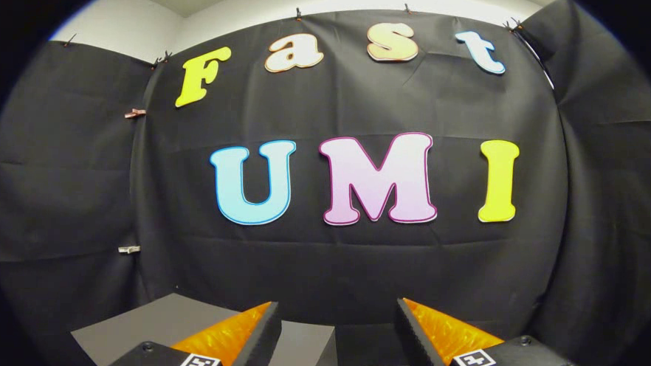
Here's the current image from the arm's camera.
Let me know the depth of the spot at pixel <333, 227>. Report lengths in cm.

around 77.6 centimetres

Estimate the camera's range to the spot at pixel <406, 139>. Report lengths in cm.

around 74.7 centimetres

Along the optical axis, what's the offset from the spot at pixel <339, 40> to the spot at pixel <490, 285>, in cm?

around -15.1 centimetres

